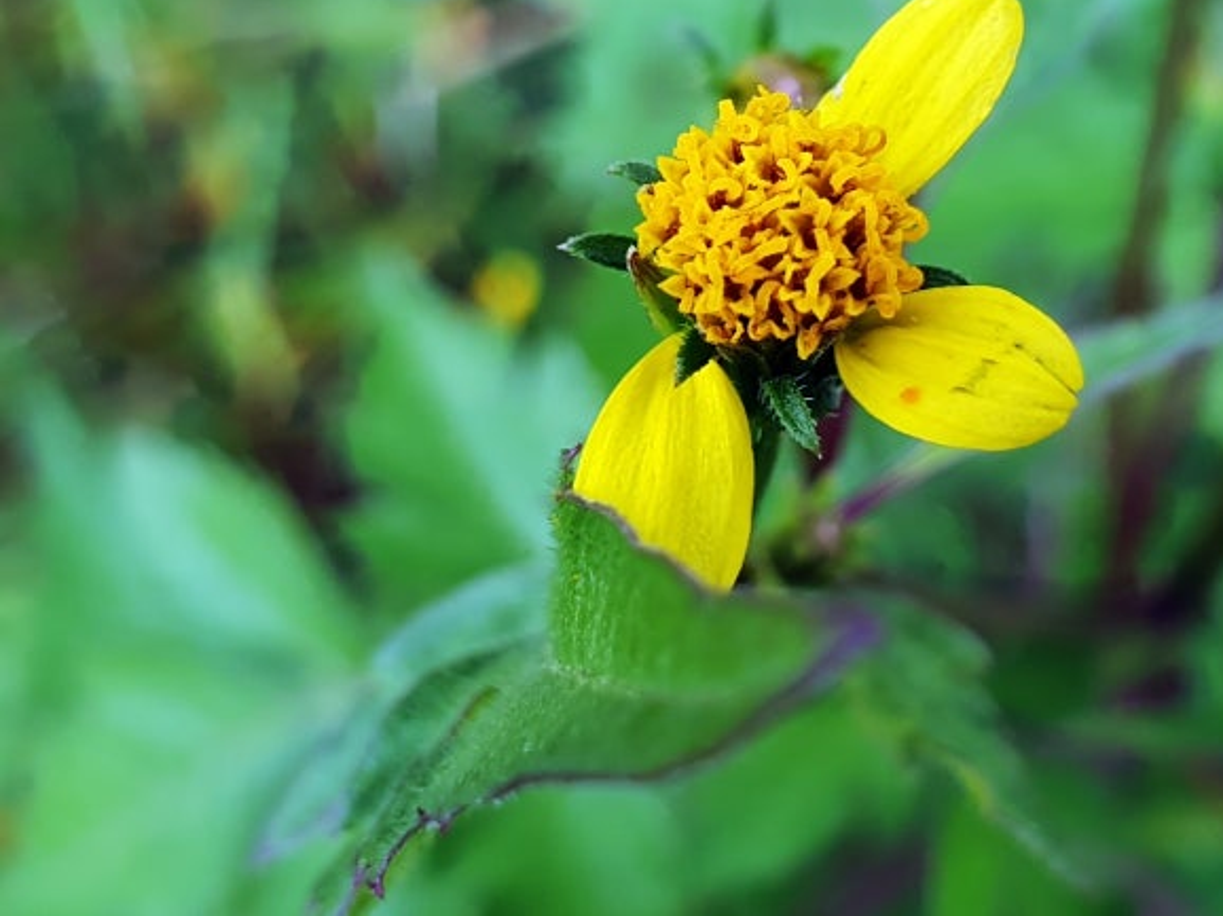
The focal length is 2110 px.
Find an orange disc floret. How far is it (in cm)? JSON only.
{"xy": [779, 227], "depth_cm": 6.7}
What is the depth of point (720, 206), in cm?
6.8
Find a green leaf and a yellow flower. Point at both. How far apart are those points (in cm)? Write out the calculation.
Green leaf: pixel (587, 692), depth ≈ 6.1 cm
Yellow flower: pixel (824, 280), depth ≈ 6.6 cm
Offset across the image ≈ 1.4 cm
Depth offset = 6.6 - 6.1 = 0.5 cm
Straight-line distance = sqrt(offset across the image^2 + depth offset^2) = sqrt(1.4^2 + 0.5^2) = 1.5 cm
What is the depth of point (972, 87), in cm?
6.8
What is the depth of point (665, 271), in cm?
6.9
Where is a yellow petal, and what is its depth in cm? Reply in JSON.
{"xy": [676, 464], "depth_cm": 6.3}
